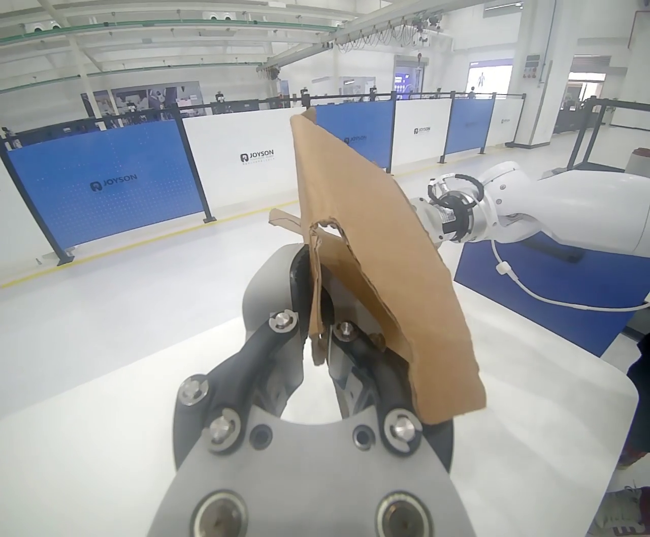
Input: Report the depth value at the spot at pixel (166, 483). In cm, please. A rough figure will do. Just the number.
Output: 30
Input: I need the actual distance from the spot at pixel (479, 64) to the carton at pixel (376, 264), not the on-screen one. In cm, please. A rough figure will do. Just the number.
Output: 743
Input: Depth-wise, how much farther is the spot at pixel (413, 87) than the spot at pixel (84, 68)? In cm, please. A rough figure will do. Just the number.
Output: 209
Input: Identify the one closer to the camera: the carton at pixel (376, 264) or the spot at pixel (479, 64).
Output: carton at pixel (376, 264)
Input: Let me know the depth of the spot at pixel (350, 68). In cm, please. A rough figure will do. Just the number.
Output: 520
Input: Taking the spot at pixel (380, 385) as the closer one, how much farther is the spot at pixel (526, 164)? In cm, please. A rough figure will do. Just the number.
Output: 387
